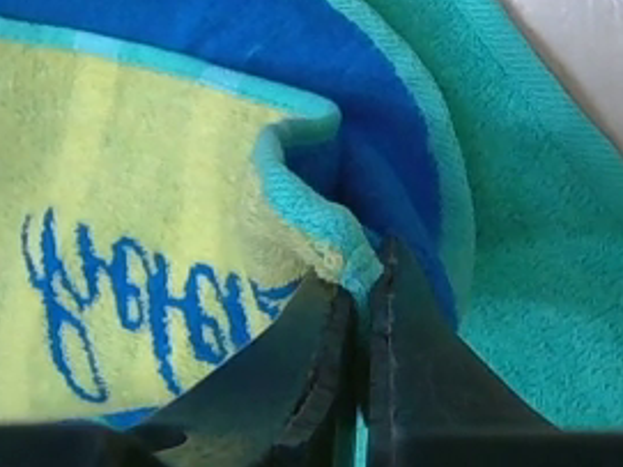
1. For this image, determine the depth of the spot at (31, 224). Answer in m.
0.269 m
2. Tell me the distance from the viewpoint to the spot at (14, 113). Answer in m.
0.265 m
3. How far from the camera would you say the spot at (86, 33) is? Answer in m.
0.245 m
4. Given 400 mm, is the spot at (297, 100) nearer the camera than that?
Yes
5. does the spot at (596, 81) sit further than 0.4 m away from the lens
No
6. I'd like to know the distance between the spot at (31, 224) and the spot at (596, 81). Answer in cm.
16.5 cm
